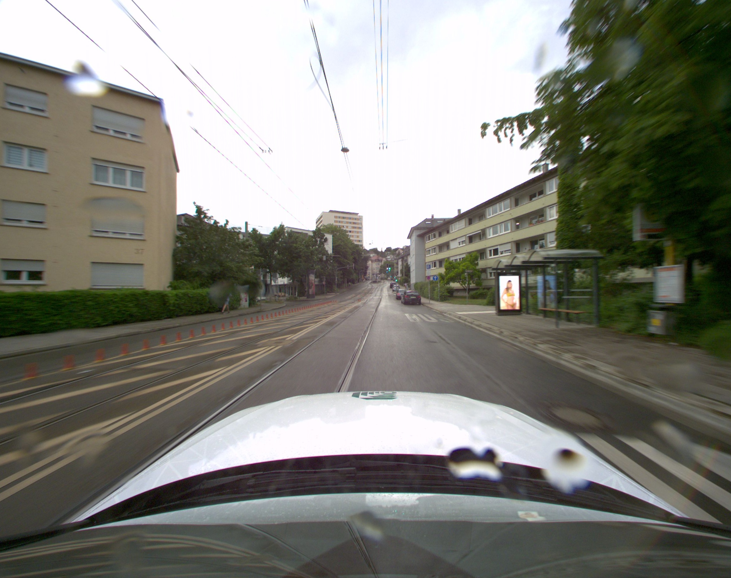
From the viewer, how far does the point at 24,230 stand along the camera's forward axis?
13.2 m

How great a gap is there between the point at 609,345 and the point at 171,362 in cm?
989

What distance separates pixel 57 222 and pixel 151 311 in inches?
250

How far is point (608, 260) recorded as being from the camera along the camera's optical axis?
10960 millimetres

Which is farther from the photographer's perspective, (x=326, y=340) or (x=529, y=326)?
(x=529, y=326)

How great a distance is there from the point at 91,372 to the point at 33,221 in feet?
47.5

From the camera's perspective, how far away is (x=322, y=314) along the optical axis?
16883 millimetres

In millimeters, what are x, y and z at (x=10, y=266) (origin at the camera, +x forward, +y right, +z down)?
(13037, -17147, -997)

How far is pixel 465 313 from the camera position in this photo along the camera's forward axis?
14838 mm

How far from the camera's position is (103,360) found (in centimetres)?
639

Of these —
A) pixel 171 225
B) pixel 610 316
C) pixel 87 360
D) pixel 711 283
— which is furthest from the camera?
pixel 171 225

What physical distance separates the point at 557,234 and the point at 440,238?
116ft

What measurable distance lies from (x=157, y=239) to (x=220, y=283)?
36.9ft

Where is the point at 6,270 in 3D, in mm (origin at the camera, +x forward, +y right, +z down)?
(12957, -17277, -797)

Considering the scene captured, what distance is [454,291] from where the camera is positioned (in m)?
47.0

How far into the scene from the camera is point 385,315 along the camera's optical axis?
1564cm

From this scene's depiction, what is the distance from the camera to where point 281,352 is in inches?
263

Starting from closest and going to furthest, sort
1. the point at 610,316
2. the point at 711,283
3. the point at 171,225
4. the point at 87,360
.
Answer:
the point at 87,360 → the point at 711,283 → the point at 610,316 → the point at 171,225

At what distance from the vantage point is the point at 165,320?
14.4m

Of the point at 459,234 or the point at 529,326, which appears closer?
the point at 529,326

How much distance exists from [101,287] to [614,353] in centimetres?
2150

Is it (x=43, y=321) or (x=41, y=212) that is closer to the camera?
(x=43, y=321)

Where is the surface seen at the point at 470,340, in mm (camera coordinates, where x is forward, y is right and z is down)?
(8054, 2940, 1537)
